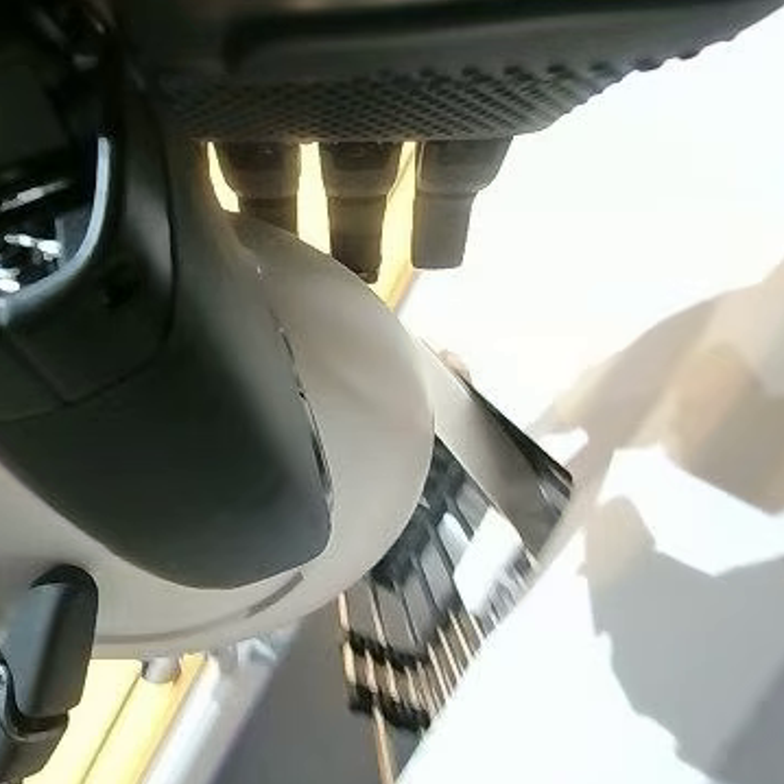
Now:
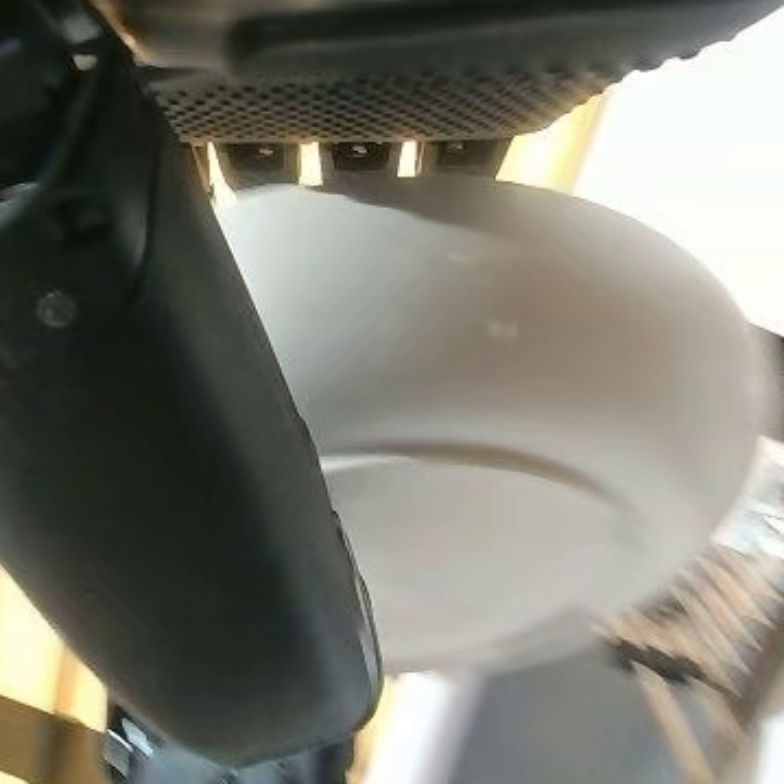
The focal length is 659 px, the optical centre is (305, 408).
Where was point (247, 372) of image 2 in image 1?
moved
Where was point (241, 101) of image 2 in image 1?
on the gripper
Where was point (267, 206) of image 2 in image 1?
hidden
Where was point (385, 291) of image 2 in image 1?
hidden
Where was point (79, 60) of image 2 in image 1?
on the gripper
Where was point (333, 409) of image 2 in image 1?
hidden
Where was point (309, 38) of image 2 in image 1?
on the gripper
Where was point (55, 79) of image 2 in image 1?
on the gripper
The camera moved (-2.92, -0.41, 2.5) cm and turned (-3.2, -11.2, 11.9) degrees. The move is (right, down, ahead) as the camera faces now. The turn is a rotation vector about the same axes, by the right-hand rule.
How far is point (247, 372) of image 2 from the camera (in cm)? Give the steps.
In image 1: it moved, so can't triangulate
Estimated depth: about 6.3 cm
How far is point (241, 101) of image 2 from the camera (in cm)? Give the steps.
In image 1: it moves with the camera, so can't triangulate
Estimated depth: about 6.5 cm
